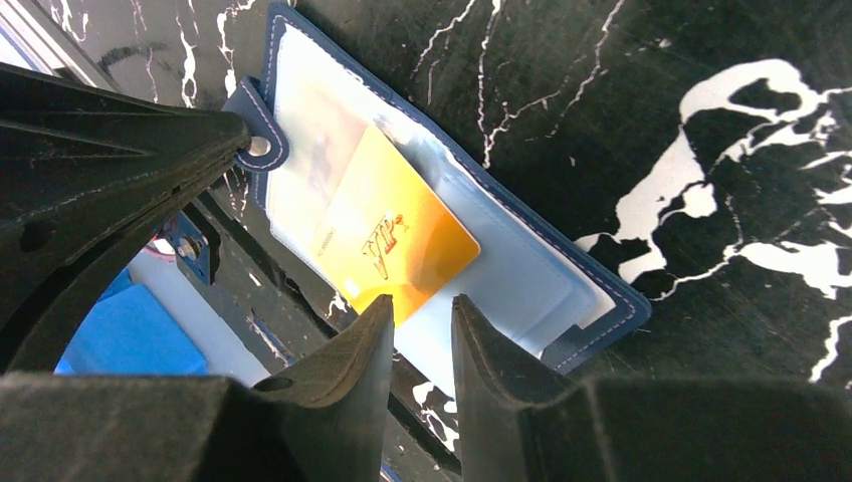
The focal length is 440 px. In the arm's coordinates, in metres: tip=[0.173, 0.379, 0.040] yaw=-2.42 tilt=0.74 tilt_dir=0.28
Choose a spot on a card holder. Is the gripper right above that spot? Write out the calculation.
Card holder: at (558, 303)
Going straight down, the gripper lands at: (428, 277)
Offset right in the picture: about 0.046 m
Offset up in the picture: about 0.007 m (measured in the arm's xy plane; from this camera angle, the point appears below the landing spot)
Picture right, in the arm's axes = (cos(yaw), sin(yaw)) = (cos(-2.42), sin(-2.42)) = (-0.751, -0.661)
Picture up, in the arm's axes = (-sin(yaw), cos(yaw)) = (0.661, -0.751)
Move = offset right * picture right + offset up * picture up = 0.046 * (-0.751, -0.661) + 0.007 * (0.661, -0.751) = (-0.030, -0.036) m
New position = tip + move = (0.173, 0.379) + (-0.030, -0.036) = (0.143, 0.343) m
Length of the move = sqrt((-0.030)^2 + (-0.036)^2) = 0.047 m
Lined up (within 0.02 m)? 0.047 >= 0.02, so no
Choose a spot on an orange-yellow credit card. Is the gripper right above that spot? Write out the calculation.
Orange-yellow credit card: at (395, 246)
Going straight down, the gripper lands at: (428, 277)
Offset right in the picture: about -0.015 m
Offset up in the picture: about 0.008 m
Picture right, in the arm's axes = (cos(yaw), sin(yaw)) = (cos(-2.42), sin(-2.42)) = (-0.751, -0.661)
Picture up, in the arm's axes = (-sin(yaw), cos(yaw)) = (0.661, -0.751)
Move = offset right * picture right + offset up * picture up = -0.015 * (-0.751, -0.661) + 0.008 * (0.661, -0.751) = (0.017, 0.004) m
New position = tip + move = (0.173, 0.379) + (0.017, 0.004) = (0.190, 0.383) m
Length of the move = sqrt(0.017^2 + 0.004^2) = 0.017 m
Lined up (within 0.02 m)? 0.017 < 0.02, so yes
